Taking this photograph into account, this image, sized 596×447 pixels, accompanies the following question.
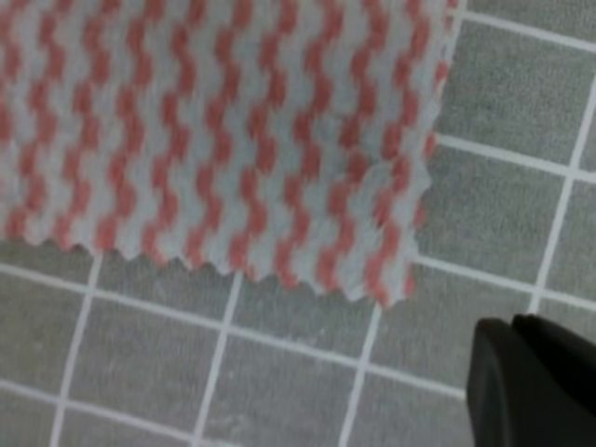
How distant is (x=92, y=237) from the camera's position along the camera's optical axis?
0.194 m

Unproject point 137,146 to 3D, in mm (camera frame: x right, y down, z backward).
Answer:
(-51, -32, -193)

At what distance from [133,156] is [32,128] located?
0.119 ft

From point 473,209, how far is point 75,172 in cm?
13.4

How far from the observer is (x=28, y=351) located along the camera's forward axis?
0.653 feet

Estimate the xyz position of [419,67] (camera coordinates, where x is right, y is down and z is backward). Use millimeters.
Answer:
(43, -56, -184)

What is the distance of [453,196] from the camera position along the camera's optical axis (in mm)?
186

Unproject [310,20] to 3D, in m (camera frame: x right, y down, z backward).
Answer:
(0.007, -0.072, -0.186)

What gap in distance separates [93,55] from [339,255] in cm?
10.7

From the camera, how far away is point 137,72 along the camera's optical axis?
191 millimetres

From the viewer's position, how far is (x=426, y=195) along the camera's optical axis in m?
0.187

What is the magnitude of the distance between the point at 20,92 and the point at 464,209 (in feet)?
0.507

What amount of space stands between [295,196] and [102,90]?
0.244 feet

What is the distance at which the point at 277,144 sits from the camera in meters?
0.189

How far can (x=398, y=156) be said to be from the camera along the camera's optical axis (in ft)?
0.610

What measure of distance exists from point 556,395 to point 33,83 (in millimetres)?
184

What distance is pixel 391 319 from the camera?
0.190m

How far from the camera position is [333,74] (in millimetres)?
187
